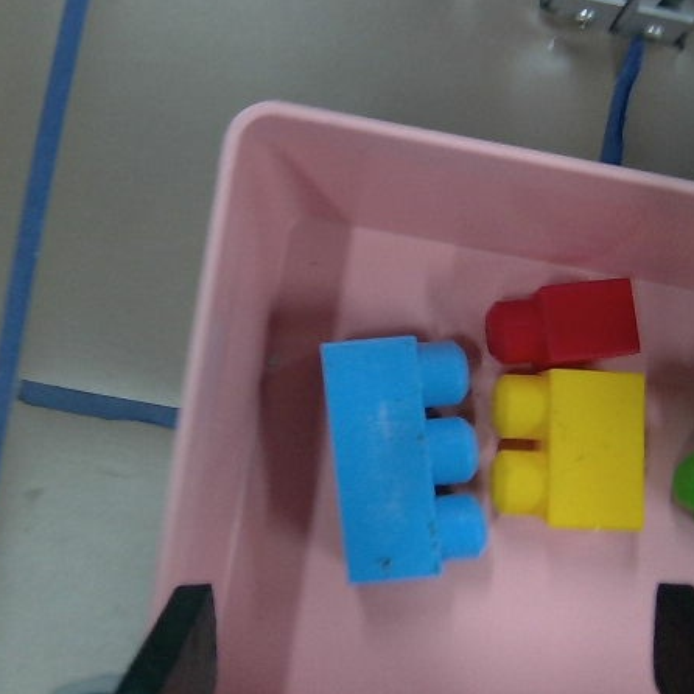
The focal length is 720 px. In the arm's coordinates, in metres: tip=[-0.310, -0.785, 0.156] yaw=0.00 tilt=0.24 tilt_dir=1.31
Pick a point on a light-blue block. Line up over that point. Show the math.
Light-blue block: pixel (396, 453)
Spot straight below the gripper: (399, 520)
Offset right in the picture ≈ -0.001 m
Offset up in the picture ≈ 0.026 m
Picture right, in the arm's axes = (cos(yaw), sin(yaw)) = (cos(0.00), sin(0.00)) = (1.000, 0.000)
Picture up, in the arm's axes = (-sin(yaw), cos(yaw)) = (0.000, 1.000)
Move = offset right × picture right + offset up × picture up = -0.001 × (1.000, 0.000) + 0.026 × (0.000, 1.000) = (-0.001, 0.026) m
New position = tip + move = (-0.310, -0.785) + (-0.001, 0.026) = (-0.311, -0.759) m
Length of the move = √((-0.001)² + 0.026²) = 0.026 m
Lined up before moving (within 0.02 m)? 0.026 ≥ 0.02, so no
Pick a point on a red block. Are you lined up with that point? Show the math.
Red block: pixel (582, 321)
Spot straight below the gripper: (399, 520)
Offset right in the picture ≈ 0.077 m
Offset up in the picture ≈ 0.078 m
Picture right, in the arm's axes = (cos(yaw), sin(yaw)) = (cos(0.00), sin(0.00)) = (1.000, 0.000)
Picture up, in the arm's axes = (-sin(yaw), cos(yaw)) = (0.000, 1.000)
Move = offset right × picture right + offset up × picture up = 0.077 × (1.000, 0.000) + 0.078 × (0.000, 1.000) = (0.077, 0.078) m
New position = tip + move = (-0.310, -0.785) + (0.077, 0.078) = (-0.233, -0.707) m
Length of the move = √(0.077² + 0.078²) = 0.110 m
Lined up (within 0.02 m)? 0.110 ≥ 0.02, so no
